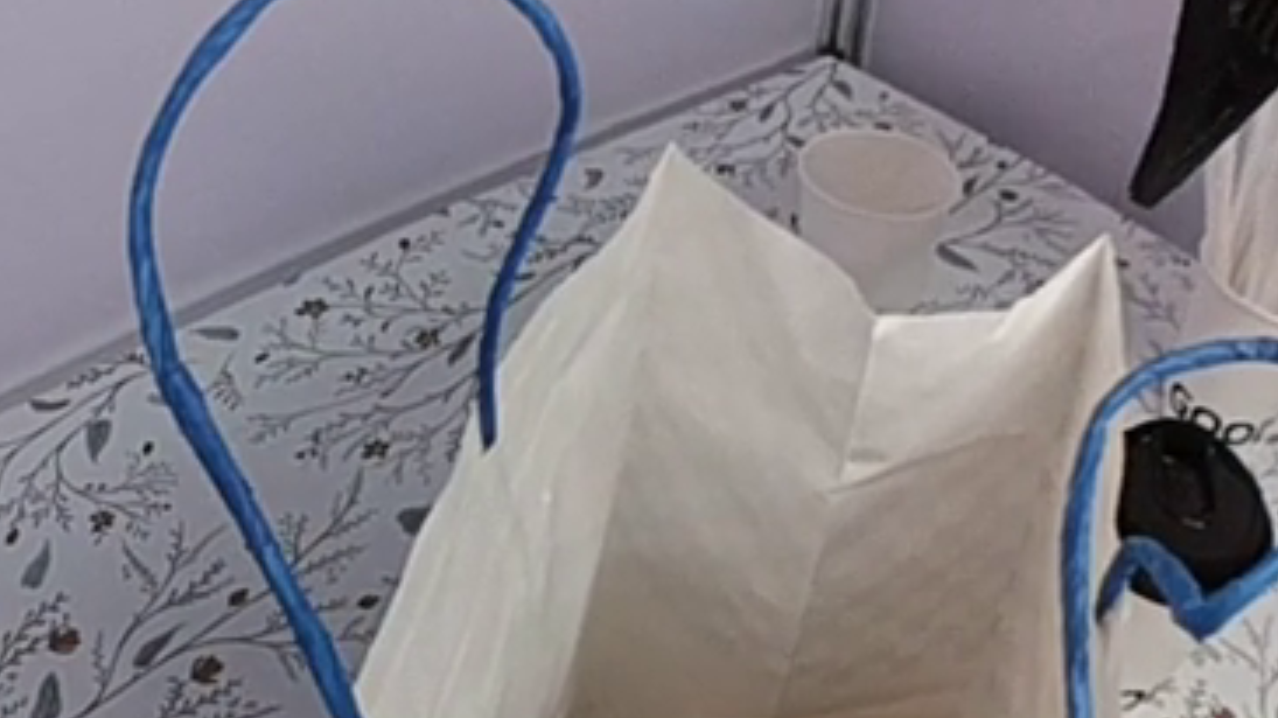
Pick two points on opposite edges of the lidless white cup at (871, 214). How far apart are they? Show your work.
Physical size ≈ 7.5 cm
Edge pixels: (801, 189), (939, 239)
Size in the image = √((939 - 801)² + (239 - 189)²) = 147 px
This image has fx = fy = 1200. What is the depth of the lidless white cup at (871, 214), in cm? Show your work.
Depth = focal length × physical size / size in the image = 1200 × 7.5 / 147 = 61.2 cm
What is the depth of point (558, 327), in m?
0.262
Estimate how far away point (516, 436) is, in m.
0.249
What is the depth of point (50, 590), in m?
0.537
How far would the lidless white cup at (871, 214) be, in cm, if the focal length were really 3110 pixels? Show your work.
Depth = focal length × physical size / size in the image = 3110 × 7.5 / 147 = 158.7 cm
